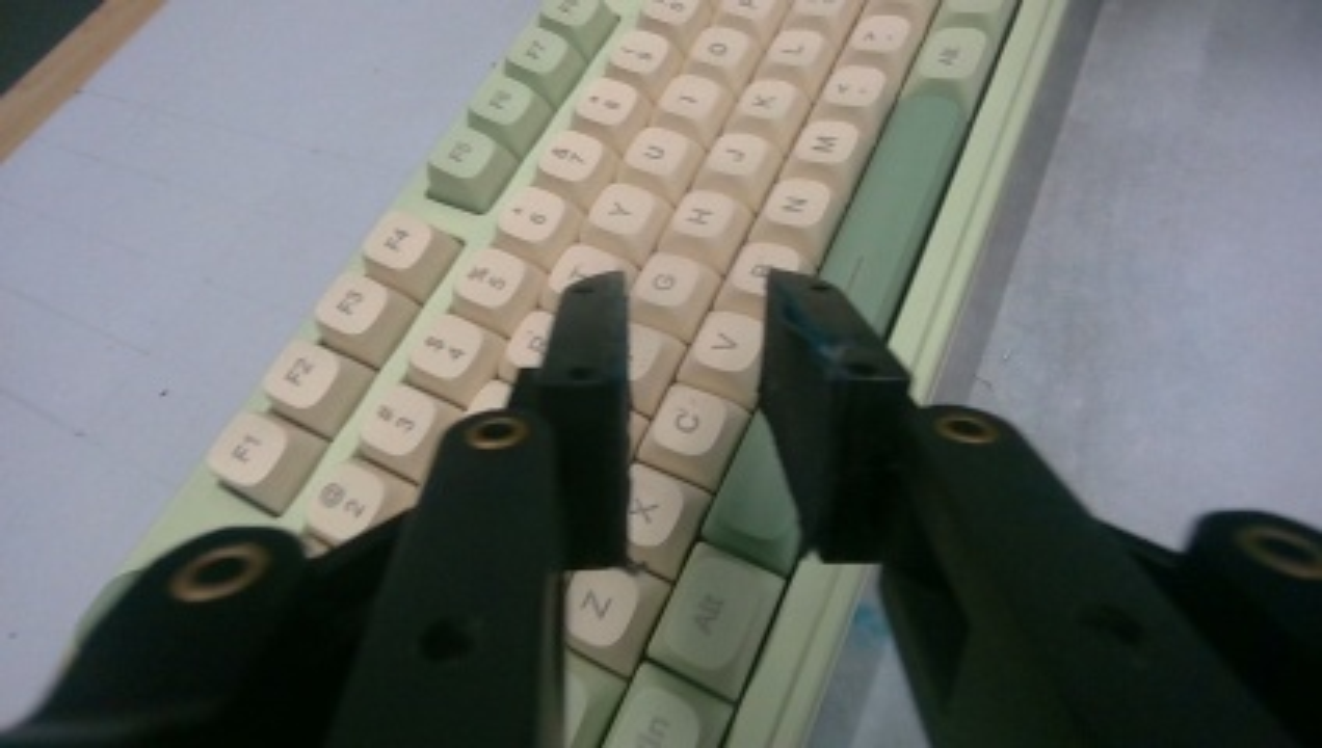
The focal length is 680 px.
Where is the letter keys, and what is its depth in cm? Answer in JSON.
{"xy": [687, 282], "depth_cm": 14.7}
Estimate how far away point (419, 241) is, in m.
0.16
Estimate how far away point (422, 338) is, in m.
0.15
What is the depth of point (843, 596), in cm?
12.2
